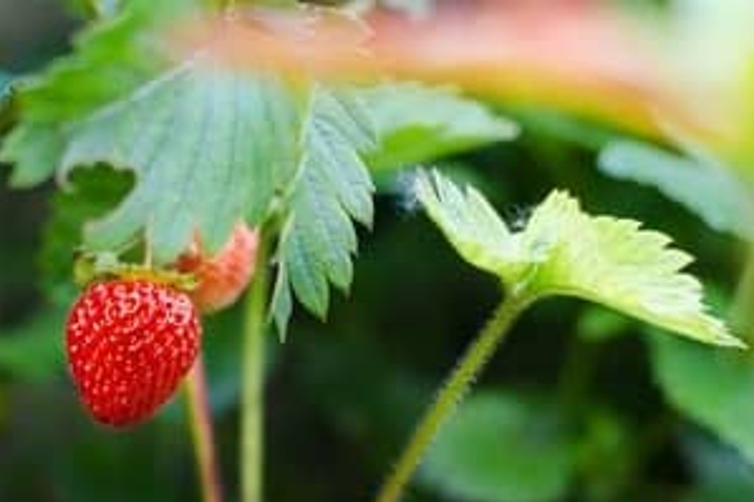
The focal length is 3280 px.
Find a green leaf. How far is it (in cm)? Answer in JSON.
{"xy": [576, 258], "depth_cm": 38.5}
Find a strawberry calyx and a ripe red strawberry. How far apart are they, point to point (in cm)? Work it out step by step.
Strawberry calyx: pixel (127, 271), depth ≈ 39.9 cm
Ripe red strawberry: pixel (129, 346), depth ≈ 38.9 cm
Gap across the image ≈ 0.9 cm
Depth gap = 39.9 − 38.9 = 1.0 cm
Distance = √(gap across the image² + depth gap²) = √(0.9² + 1.0²) = 1.3 cm
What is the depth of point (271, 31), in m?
0.40
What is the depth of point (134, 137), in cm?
39.8
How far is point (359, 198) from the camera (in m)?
0.38
